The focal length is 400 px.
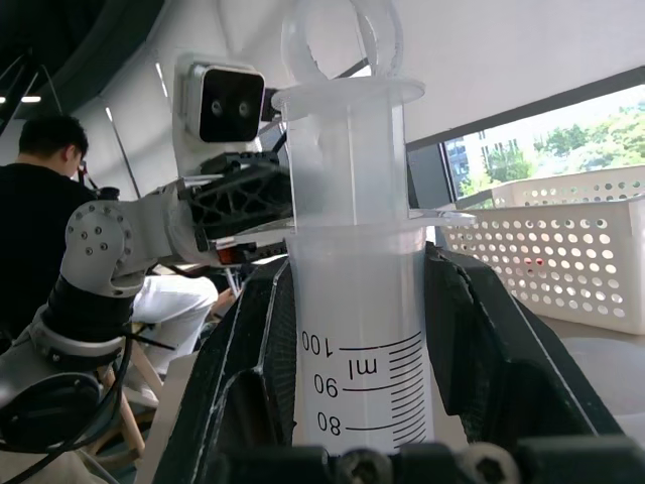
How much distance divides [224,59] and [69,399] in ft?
0.859

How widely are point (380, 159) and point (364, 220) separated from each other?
0.013 meters

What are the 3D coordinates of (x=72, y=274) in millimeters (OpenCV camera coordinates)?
(-169, 23, 272)

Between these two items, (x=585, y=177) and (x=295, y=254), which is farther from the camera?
(x=585, y=177)

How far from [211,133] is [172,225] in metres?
0.069

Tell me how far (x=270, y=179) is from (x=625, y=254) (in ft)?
1.178

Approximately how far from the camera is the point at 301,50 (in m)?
0.096

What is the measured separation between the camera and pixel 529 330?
6.4 cm

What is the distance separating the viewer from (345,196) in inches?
3.42

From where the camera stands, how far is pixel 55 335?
284mm

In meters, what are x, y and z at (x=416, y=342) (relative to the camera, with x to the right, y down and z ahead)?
(0.023, 0.024, 0.093)

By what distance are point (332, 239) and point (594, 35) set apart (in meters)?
0.918

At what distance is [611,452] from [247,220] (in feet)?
0.544

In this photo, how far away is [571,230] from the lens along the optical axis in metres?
0.400

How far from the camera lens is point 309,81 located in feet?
0.307

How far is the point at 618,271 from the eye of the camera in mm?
371

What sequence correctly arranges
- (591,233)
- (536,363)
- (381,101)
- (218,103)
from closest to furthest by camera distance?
(536,363) < (381,101) < (218,103) < (591,233)

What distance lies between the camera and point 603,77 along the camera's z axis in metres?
0.750

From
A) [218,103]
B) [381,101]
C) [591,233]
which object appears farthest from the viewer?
[591,233]

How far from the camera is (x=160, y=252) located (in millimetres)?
269

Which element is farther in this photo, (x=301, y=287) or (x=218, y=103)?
(x=218, y=103)

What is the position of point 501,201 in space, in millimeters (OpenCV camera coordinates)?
(268, -58, 575)

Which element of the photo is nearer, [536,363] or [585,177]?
[536,363]
